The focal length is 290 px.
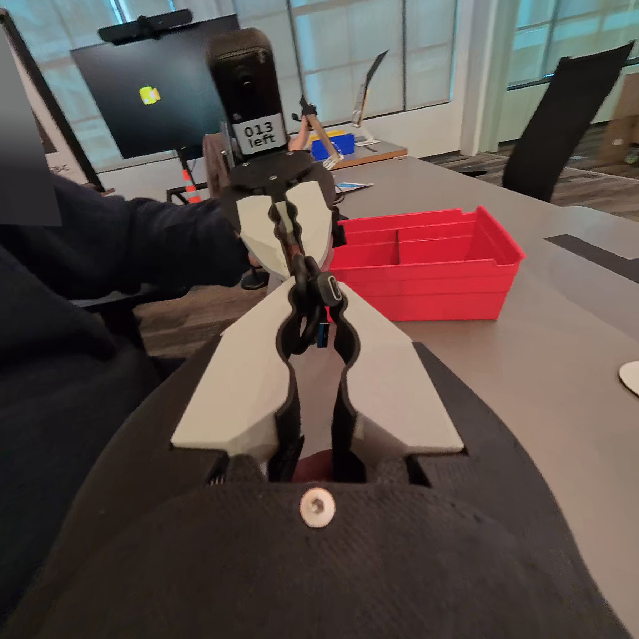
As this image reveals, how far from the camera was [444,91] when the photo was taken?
14.105 feet

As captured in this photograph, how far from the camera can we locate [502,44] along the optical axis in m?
3.745

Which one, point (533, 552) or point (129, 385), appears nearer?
point (533, 552)

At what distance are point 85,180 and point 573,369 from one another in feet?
3.092

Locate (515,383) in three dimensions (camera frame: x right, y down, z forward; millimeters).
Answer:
(219, 71, 328)

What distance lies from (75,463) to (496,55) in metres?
5.808

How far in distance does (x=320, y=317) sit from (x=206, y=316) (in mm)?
1960

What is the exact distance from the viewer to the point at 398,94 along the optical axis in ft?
14.029

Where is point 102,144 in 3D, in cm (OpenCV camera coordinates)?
(-319.4, -257.8, 409.4)

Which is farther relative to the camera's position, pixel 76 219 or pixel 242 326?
pixel 76 219

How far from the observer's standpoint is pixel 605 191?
2484 millimetres

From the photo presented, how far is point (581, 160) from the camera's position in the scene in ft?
10.922

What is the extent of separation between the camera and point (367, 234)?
560mm

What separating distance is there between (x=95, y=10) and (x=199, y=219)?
5.426 m

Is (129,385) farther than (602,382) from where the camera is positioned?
No

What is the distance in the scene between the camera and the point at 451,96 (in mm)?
4307

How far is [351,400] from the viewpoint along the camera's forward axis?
74mm
